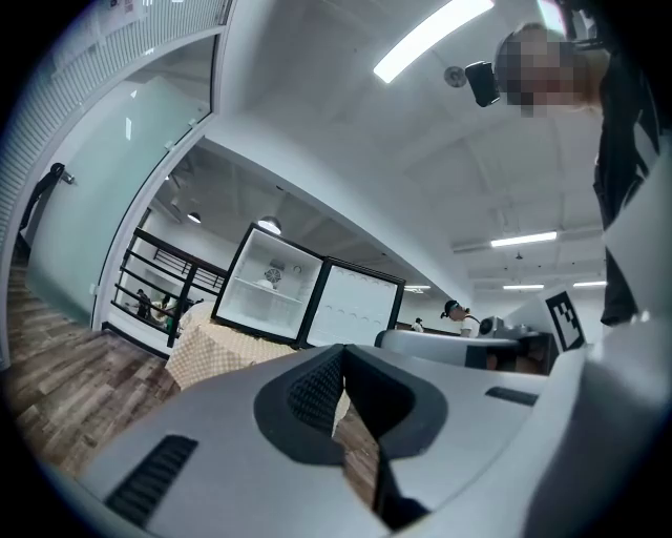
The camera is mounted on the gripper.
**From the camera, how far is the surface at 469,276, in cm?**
434.3

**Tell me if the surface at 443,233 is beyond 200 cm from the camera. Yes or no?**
yes

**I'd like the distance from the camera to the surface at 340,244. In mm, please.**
4040

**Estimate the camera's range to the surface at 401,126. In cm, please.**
184.2

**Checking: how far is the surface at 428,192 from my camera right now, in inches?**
106.1

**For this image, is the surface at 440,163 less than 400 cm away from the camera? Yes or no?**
yes

